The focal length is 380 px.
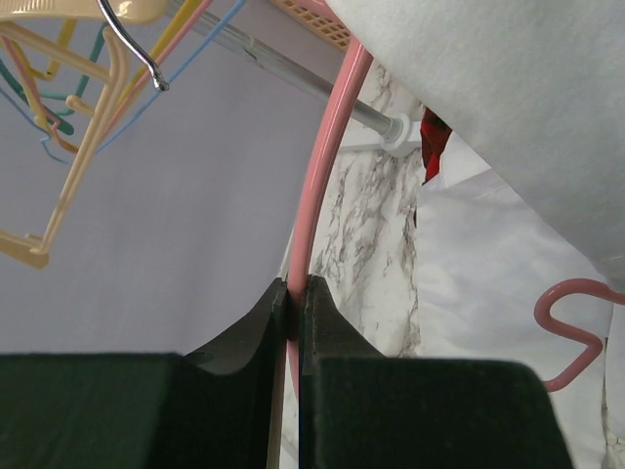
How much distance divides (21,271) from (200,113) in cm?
33.5

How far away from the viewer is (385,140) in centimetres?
52.8

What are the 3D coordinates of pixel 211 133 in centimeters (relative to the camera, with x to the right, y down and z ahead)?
(-17.0, -17.2, 62.0)

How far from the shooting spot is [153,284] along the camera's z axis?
60.0cm

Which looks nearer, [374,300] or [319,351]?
[319,351]

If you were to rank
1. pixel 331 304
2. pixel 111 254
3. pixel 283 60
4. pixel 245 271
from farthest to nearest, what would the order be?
pixel 245 271, pixel 111 254, pixel 283 60, pixel 331 304

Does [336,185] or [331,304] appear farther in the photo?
[336,185]

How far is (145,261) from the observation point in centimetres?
58.9

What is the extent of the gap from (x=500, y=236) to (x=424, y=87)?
0.27 m

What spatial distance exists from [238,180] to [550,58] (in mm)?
616

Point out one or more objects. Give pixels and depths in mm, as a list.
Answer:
- white shirt [508, 88]: 76 mm

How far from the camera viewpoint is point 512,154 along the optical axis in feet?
0.27

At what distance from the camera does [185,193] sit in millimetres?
609

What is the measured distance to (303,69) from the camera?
431 millimetres

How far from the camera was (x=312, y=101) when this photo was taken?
0.72 m

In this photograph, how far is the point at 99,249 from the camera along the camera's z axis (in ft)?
1.81

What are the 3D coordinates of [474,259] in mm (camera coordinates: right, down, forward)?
(143, 18, 345)

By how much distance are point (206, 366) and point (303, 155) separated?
26.67 inches
